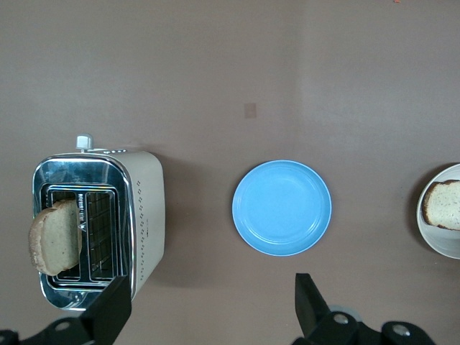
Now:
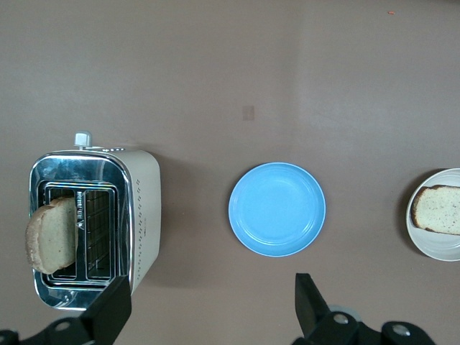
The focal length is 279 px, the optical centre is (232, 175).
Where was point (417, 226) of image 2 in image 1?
[429, 222]
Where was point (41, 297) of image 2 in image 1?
[47, 298]
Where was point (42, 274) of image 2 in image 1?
[47, 276]
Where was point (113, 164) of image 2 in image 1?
[112, 167]
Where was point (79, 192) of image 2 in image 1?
[80, 195]
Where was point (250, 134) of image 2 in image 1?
[253, 131]
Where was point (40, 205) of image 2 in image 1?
[43, 207]
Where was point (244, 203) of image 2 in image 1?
[248, 202]
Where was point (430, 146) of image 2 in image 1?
[441, 140]
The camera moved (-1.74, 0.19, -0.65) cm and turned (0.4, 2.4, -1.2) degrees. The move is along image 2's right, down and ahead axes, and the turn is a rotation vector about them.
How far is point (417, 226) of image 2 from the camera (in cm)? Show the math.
In image 1: (429, 222)
Lens distortion: small
With the camera's turn undone = (429, 222) rotated by (-0.4, -2.4, 1.2) degrees = (411, 227)
Parallax in x = 411 − 417 = -6 px, too small to triangulate
Estimated depth ≈ 58.0 cm
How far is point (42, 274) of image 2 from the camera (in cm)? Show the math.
In image 1: (47, 276)
Lens distortion: small
With the camera's turn undone = (47, 276) rotated by (-0.4, -2.4, 1.2) degrees = (27, 277)
Parallax in x = 27 − 42 = -15 px
Pixels from centre = 27 − 232 = -205 px
Depth = (focal length × move right − pixels from centre × move ahead) ÷ parallax = (279 × (-1.74) − (-205) × (-0.65)) ÷ (-15) = (-485.46 − 133.25) ÷ (-15) = -618.71 ÷ (-15) = 41.2 cm
